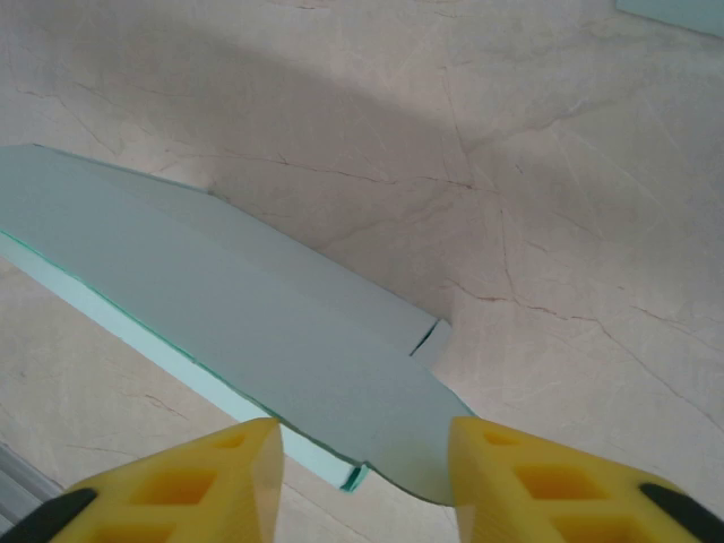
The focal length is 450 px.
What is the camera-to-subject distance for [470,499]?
0.077 m

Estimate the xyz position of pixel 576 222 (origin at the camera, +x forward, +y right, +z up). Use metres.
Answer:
(0.197, 0.098, 0.023)

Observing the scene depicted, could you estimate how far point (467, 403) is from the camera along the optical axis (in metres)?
0.214

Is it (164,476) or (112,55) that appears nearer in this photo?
(164,476)

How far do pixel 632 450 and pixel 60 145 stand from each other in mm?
359

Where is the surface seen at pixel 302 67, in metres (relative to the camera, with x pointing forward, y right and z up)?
(0.231, -0.028, 0.107)

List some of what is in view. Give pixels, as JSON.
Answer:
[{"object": "paper box", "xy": [226, 294]}]

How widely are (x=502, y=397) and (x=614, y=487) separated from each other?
0.505 ft

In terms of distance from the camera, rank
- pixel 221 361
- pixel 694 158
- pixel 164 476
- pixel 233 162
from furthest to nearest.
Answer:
pixel 233 162, pixel 694 158, pixel 221 361, pixel 164 476

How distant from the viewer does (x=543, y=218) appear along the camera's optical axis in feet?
0.659

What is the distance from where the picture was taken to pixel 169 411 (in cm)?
26.4

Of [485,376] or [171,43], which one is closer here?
[485,376]

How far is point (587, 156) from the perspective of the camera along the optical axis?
194mm

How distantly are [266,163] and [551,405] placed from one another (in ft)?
0.612

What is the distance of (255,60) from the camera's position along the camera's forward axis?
0.238 metres

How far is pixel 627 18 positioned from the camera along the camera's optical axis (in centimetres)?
18.7

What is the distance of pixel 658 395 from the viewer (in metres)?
0.191

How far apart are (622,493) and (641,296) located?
0.158 m
